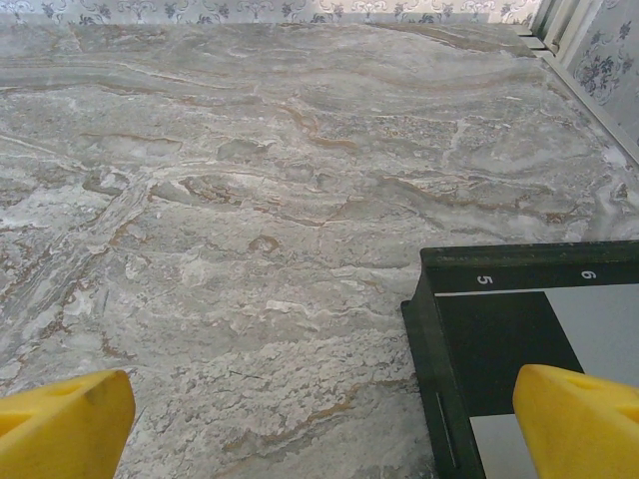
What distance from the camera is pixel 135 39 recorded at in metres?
0.332

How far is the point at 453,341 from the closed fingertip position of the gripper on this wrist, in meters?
0.052

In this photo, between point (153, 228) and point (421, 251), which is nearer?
point (421, 251)

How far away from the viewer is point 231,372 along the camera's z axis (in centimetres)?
15.6

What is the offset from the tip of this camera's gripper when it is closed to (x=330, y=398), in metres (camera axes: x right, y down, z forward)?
(0.003, 0.026, 0.057)

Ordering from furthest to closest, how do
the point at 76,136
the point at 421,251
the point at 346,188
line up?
the point at 76,136 → the point at 346,188 → the point at 421,251

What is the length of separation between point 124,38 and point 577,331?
385 mm

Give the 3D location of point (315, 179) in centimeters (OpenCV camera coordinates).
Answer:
(-0.4, -3.5, 22.8)

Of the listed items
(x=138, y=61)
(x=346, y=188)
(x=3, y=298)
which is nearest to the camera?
(x=3, y=298)

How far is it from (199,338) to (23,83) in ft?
0.843

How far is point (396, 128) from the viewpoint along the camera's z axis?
0.261 m

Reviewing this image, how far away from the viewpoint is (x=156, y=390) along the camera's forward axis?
151mm

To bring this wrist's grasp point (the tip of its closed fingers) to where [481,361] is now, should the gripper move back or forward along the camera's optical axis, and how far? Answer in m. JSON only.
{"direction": "forward", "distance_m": 0.027}

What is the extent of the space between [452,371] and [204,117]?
224 mm

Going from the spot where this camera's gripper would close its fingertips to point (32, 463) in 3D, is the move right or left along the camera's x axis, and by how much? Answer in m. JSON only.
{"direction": "left", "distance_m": 0.049}

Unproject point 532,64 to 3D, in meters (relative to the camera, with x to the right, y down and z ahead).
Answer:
(0.177, -0.147, 0.324)

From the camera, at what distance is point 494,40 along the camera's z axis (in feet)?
1.150

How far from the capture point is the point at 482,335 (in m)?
0.126

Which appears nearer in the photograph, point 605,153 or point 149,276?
point 149,276

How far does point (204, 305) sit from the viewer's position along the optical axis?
0.572 ft

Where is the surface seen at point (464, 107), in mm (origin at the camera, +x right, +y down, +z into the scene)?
(103, -95, 280)

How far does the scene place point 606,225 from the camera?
21.2 cm

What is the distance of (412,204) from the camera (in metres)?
0.218

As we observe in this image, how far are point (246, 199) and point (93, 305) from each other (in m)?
0.091

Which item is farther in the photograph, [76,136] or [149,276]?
[76,136]

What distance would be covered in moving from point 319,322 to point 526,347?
0.266ft

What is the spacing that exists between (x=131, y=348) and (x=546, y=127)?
28.6cm
